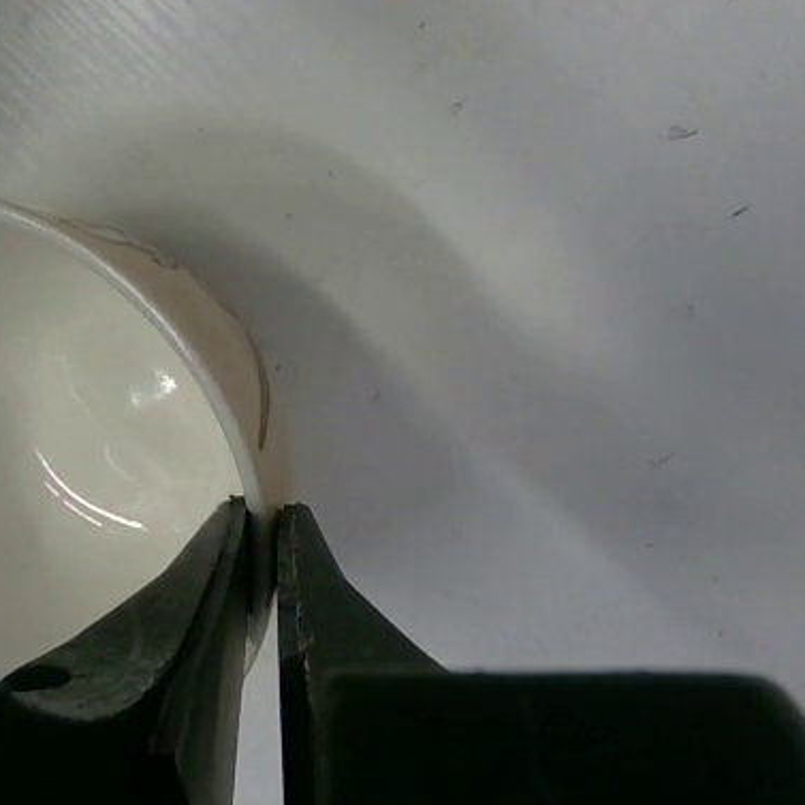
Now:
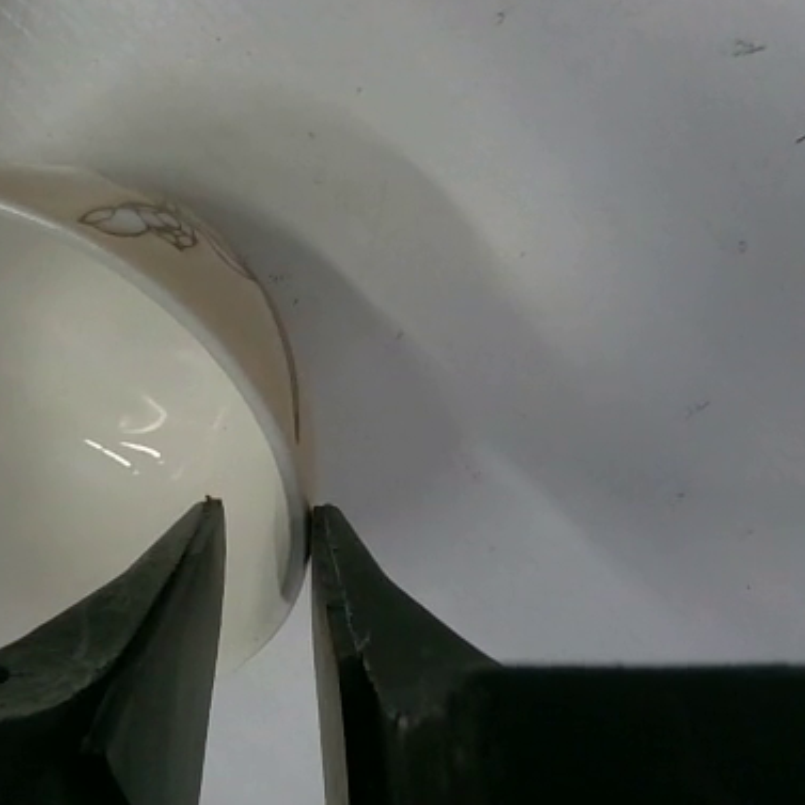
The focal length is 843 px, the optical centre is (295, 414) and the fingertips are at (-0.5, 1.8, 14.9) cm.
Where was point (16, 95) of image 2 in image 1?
[16, 182]
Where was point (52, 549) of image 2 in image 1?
[27, 601]
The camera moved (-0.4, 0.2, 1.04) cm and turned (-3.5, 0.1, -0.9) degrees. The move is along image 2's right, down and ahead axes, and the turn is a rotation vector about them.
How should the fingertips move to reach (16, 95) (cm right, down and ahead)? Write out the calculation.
In image 1: (16, 182)
Lens distortion: small
Without the rotation = (16, 182) rotated by (3.5, -0.1, 0.9) degrees = (13, 121)
Parallax in y = 121 - 95 = 26 px
Pixels from centre = 121 - 414 = -293 px
Depth = (focal length * move down - pixels from centre * move ahead) / parallax = (843 * 0.2 - (-293) * 1.04) / 26 = (168.6 - (-304.72)) / 26 = 473.32 / 26 = 18.2 cm
Right of the camera = (x - centre x) * depth / focal length = (16 - 295) * 18.2 / 843 = -6.0 cm
Down from the camera = (y - centre y) * depth / focal length = (95 - 414) * 18.2 / 843 = -6.9 cm
From the fingertips = (right, down, depth) - fingertips = (-6.0, -6.9, 18.2) - (-0.5, 1.8, 14.9) = (-5.5, -8.7, 3.3) cm
Is that point where the fingertips would close? no
